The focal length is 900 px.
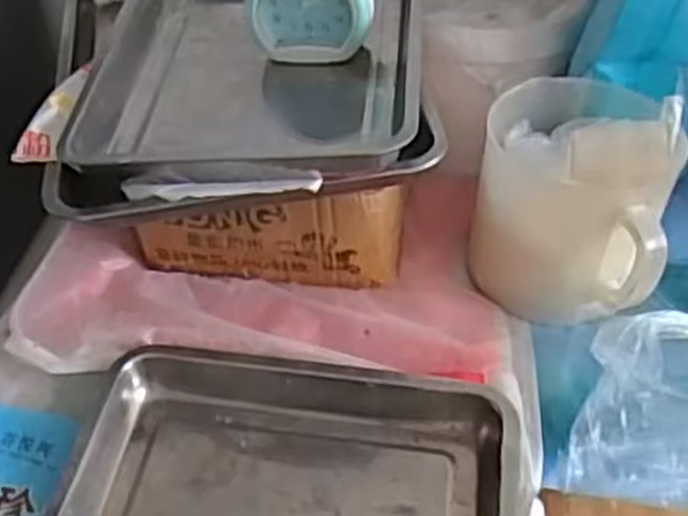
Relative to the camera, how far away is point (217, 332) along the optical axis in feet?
2.556

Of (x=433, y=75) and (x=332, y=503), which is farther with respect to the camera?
(x=433, y=75)

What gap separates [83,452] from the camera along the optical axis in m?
0.695

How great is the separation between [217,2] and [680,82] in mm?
484

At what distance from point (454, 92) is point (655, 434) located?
1.201 feet

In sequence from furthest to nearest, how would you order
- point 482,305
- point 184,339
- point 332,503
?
point 482,305 → point 184,339 → point 332,503

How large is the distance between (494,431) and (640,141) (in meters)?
0.264

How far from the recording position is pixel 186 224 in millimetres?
830

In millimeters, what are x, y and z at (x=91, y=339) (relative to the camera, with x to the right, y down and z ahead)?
(-221, 71, 775)

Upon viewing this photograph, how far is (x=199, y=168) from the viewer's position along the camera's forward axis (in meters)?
0.720

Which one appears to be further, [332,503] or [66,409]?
[66,409]

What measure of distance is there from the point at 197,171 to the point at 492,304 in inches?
12.47

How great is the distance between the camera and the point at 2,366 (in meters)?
0.796

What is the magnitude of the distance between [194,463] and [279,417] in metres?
0.080

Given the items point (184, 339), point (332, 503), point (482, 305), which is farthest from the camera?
point (482, 305)

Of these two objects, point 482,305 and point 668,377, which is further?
point 482,305

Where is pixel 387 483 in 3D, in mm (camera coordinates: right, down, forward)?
(34, 177, 715)

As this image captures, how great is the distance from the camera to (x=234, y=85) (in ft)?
2.750

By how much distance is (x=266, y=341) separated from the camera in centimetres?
77.5

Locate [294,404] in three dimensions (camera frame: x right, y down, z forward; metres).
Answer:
(-0.042, 0.124, 0.760)

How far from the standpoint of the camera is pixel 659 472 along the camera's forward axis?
71.9cm

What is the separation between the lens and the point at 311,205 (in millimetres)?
792

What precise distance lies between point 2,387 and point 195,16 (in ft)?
1.408
